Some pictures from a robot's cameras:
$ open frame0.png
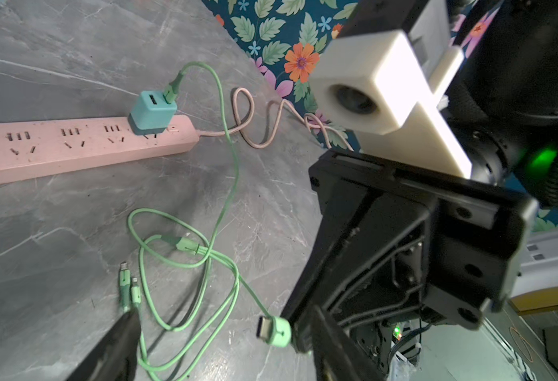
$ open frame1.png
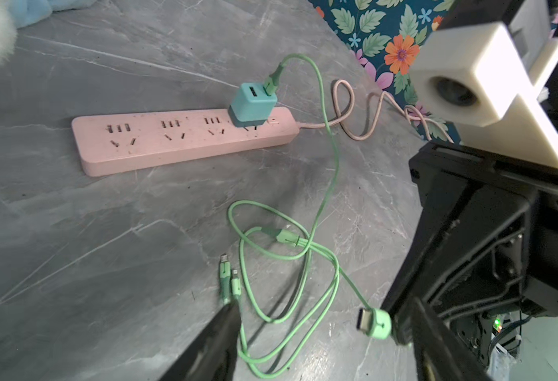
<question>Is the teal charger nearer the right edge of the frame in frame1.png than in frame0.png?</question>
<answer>yes</answer>
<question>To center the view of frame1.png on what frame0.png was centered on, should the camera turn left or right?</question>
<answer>right</answer>
